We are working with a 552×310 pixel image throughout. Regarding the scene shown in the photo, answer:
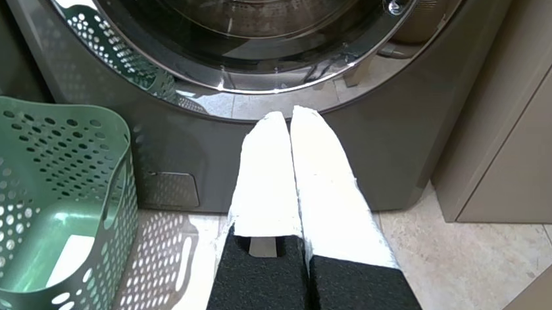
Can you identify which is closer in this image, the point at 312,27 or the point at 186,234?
the point at 312,27

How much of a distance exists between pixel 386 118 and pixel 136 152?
0.423 m

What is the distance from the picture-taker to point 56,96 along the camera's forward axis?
0.660m

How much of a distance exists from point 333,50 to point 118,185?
16.08 inches

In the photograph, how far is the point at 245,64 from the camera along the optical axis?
23.11 inches

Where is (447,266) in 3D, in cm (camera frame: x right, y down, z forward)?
(32.6, 21.3, 84.0)

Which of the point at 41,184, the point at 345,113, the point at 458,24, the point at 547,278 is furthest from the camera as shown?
the point at 41,184

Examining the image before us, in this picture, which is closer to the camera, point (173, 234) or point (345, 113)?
point (345, 113)

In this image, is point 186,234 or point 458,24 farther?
point 186,234

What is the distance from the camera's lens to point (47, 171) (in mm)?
790

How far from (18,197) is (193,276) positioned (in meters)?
0.363

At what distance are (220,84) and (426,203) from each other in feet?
1.803

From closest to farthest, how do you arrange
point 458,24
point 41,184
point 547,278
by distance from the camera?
point 547,278 → point 458,24 → point 41,184

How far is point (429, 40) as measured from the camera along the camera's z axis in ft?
1.847

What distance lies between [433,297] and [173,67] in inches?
23.98

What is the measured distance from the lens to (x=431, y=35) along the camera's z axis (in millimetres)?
558

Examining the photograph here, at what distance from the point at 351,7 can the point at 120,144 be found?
1.392ft

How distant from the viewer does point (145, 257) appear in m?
0.814

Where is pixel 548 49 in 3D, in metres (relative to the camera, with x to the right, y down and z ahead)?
(0.359, -0.140, 0.577)

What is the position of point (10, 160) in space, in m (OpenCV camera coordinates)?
(-0.479, 0.010, 0.745)

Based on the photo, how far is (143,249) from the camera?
0.825 metres

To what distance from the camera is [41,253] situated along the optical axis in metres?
0.811

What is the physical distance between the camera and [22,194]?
792 mm
